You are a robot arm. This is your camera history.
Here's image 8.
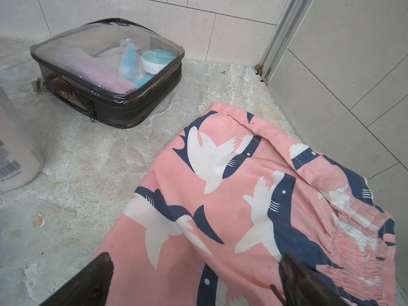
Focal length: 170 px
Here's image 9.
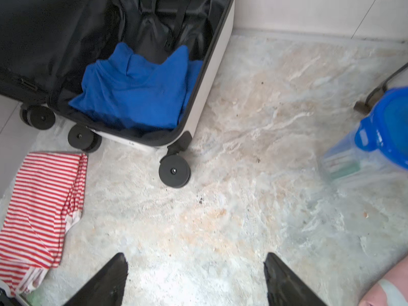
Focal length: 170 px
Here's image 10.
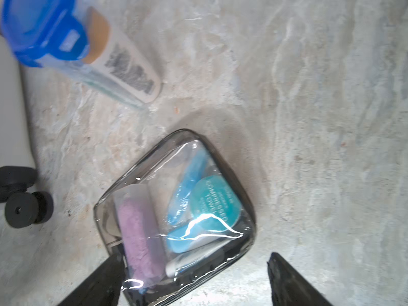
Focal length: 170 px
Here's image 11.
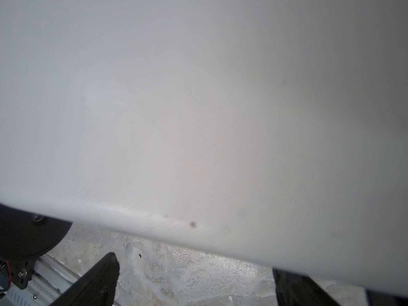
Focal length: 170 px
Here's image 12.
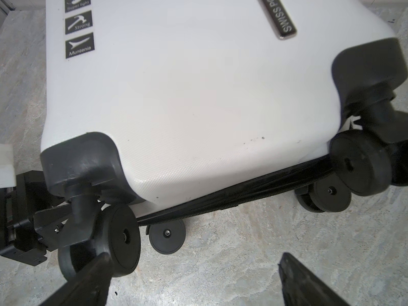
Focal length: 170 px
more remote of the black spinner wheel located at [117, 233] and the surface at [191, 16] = the surface at [191, 16]
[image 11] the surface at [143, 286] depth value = 26.3 centimeters
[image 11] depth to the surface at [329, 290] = 20.9 centimeters
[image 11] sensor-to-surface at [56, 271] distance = 30.4 centimeters
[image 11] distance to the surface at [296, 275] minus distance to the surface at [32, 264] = -24.2 centimeters
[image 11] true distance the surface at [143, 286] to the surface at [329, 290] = 26.2 centimeters
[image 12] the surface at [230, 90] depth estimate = 13.6 centimeters
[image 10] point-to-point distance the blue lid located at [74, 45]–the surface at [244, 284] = 28.6 centimeters
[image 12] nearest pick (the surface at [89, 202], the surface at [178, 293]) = the surface at [89, 202]
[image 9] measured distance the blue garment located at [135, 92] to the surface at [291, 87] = 32.7 centimeters
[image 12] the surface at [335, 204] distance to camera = 26.1 centimeters
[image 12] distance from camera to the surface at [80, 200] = 12.2 centimeters
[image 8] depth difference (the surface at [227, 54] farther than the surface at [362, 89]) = 14.0 centimeters
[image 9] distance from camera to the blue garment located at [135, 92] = 36.8 centimeters
